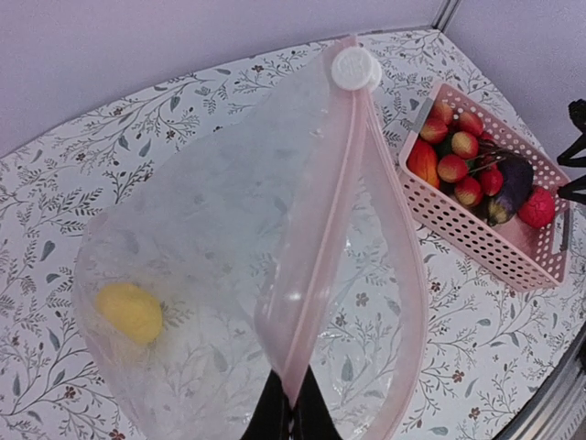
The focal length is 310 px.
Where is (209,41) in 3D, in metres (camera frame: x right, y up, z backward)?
(-0.130, 0.280, -0.439)

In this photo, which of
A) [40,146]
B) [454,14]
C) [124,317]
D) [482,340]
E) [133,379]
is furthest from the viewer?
[454,14]

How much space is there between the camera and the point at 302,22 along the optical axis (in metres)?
0.49

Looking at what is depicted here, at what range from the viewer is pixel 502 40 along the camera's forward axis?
524mm

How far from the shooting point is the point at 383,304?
345 mm

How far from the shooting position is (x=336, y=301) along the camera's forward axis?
34.0cm

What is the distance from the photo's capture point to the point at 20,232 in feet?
1.07

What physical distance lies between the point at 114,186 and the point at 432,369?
46.8cm

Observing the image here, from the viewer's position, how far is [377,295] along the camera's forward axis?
349 mm

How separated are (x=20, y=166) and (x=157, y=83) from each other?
26.8 cm

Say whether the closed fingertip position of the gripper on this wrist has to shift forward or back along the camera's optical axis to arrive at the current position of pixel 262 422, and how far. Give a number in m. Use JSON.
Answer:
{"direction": "back", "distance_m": 0.032}

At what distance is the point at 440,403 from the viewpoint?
1.002 ft

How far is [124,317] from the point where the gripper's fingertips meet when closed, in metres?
0.24

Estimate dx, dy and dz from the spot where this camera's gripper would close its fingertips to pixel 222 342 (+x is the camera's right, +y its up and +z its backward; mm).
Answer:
(-72, -82, -213)

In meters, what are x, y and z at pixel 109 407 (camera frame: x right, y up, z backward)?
(-0.204, -0.216, -0.266)

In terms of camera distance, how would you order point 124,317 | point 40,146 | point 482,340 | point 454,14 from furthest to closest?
point 454,14
point 40,146
point 482,340
point 124,317

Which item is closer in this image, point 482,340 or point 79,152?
point 482,340

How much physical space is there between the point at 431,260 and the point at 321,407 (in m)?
0.36

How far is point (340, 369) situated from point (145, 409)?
223 millimetres

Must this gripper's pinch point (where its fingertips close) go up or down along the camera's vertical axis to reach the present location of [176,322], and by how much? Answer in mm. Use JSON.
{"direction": "down", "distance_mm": 65}

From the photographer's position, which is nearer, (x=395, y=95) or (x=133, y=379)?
(x=133, y=379)

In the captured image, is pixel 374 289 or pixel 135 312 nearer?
pixel 135 312

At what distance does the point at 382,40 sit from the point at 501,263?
483 mm

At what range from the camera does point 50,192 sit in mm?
355

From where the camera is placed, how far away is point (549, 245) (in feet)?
1.18

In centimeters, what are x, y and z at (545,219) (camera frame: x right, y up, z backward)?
(39.5, -0.6, -37.2)

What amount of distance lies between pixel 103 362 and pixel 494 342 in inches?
19.58
